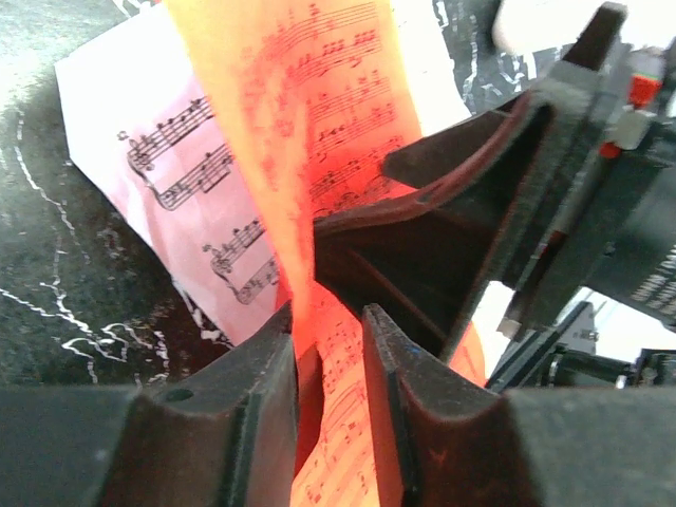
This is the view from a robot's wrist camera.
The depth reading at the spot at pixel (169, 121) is 17.1 cm.
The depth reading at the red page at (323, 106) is 21.3 cm.
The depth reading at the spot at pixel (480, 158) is 10.8 cm.
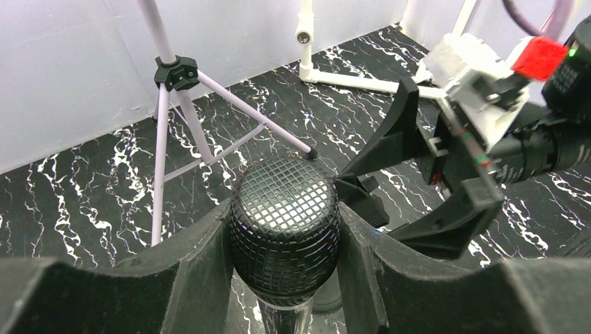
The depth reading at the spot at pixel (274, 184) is 11.6 cm.
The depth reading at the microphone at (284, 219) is 10.5 cm.
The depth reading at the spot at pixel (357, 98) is 74.7 cm.
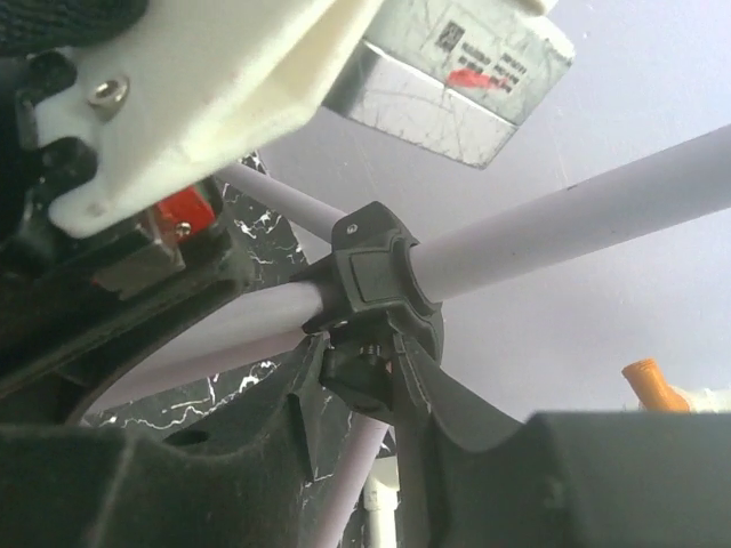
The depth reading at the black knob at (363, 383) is 14.0 cm.
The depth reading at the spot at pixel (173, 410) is 34.2 cm.
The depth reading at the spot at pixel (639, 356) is 47.6 cm.
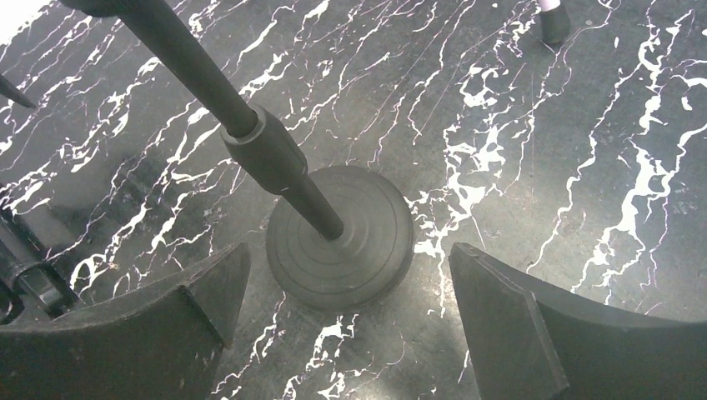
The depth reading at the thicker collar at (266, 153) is 15.0 cm.
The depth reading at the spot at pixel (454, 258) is 14.4 cm.
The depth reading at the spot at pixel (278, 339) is 25.2 cm.
